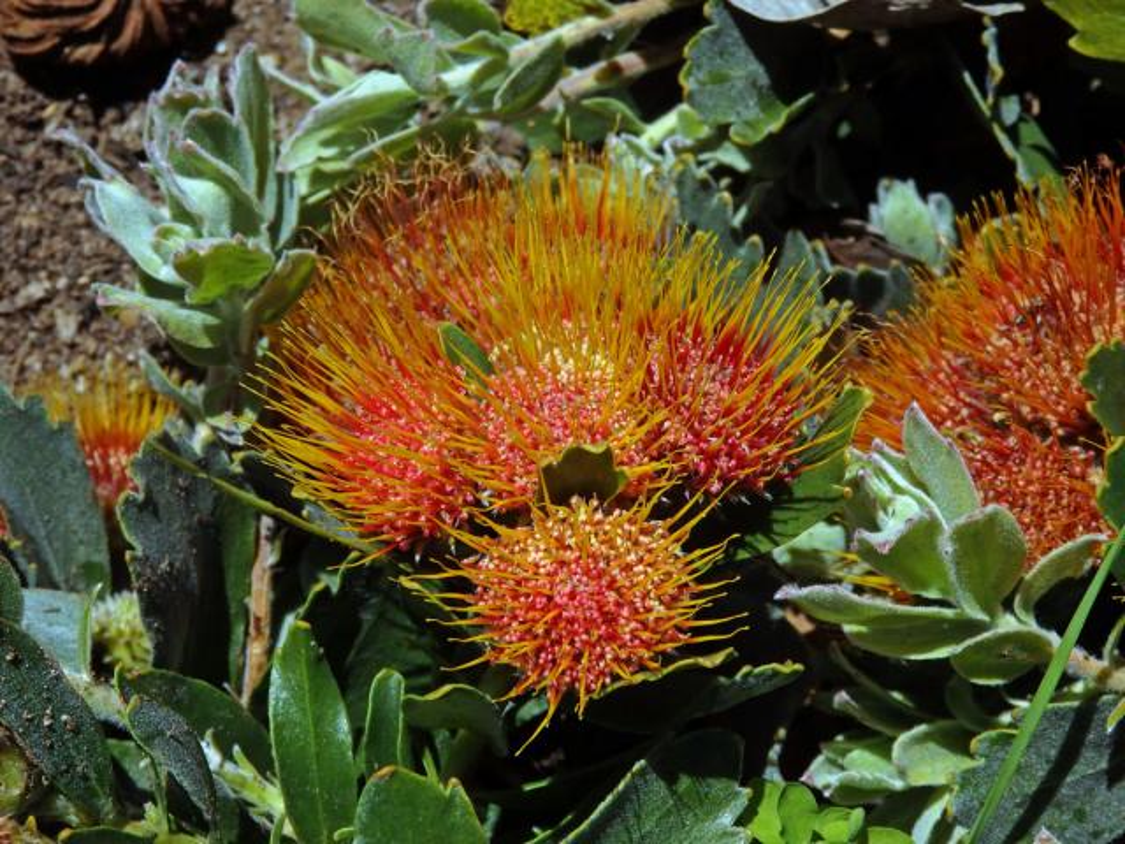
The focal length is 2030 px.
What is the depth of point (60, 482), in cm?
38.8
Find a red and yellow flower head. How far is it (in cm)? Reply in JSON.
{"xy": [537, 352], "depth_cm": 34.1}
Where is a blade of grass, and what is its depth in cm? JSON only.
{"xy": [264, 503], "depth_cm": 35.1}
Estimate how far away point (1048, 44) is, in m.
0.429
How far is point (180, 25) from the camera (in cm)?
46.1
